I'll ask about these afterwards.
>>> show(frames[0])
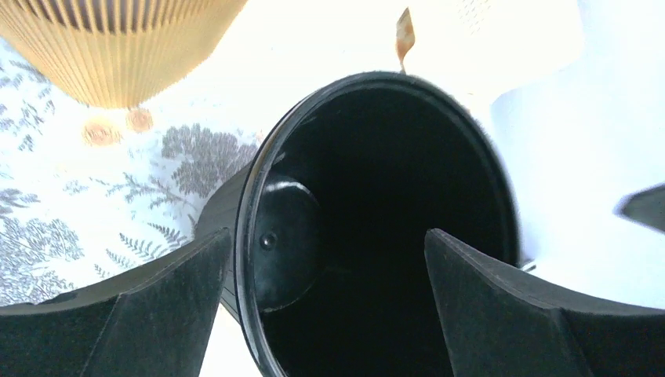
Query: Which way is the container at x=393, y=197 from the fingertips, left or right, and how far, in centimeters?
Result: right by 6.7
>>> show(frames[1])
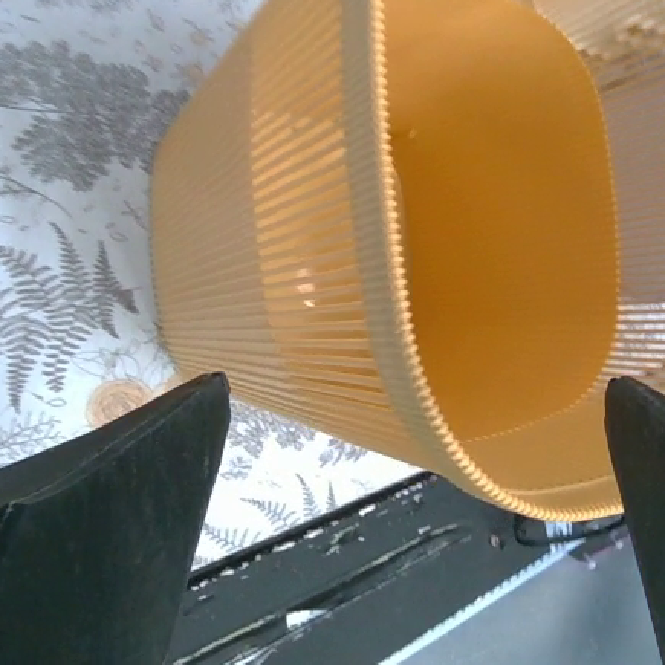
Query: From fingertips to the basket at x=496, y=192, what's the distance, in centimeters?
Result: 32.9
